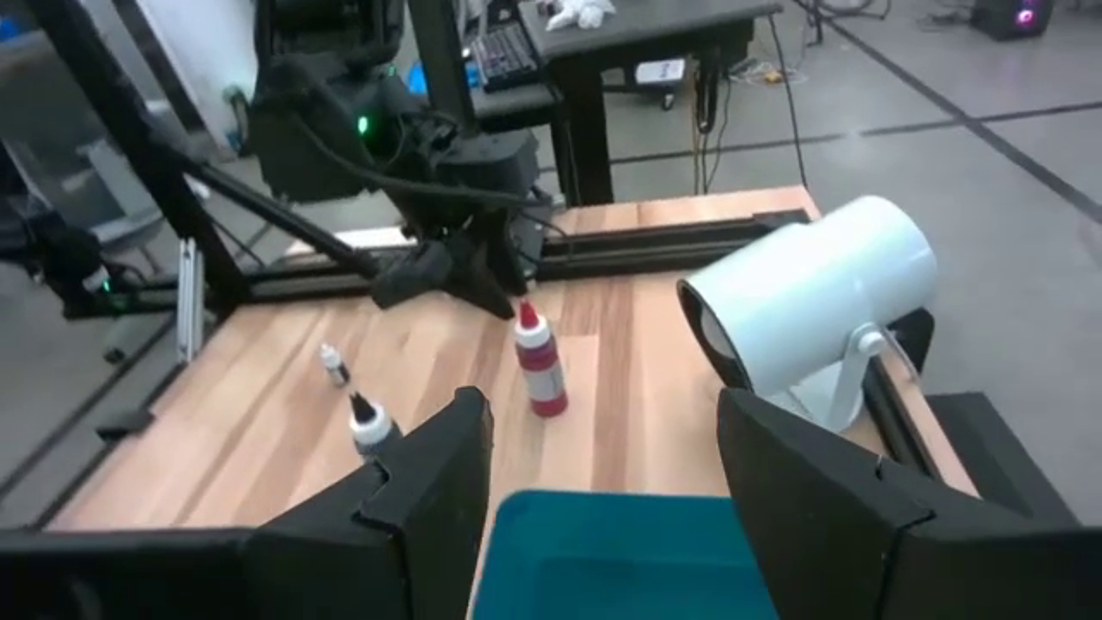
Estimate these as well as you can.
To place a cup beside the white cylinder at [832, 276] on the side away from the placed bottle at [538, 352], should it go left or right of the white cylinder at [832, 276] in the image?
=> right
Suppose a hand passes sideways just in front of the lens, blocking the white cylinder at [832, 276] earlier than the placed bottle at [538, 352]. From which side, right or left, did it enter?
=> right
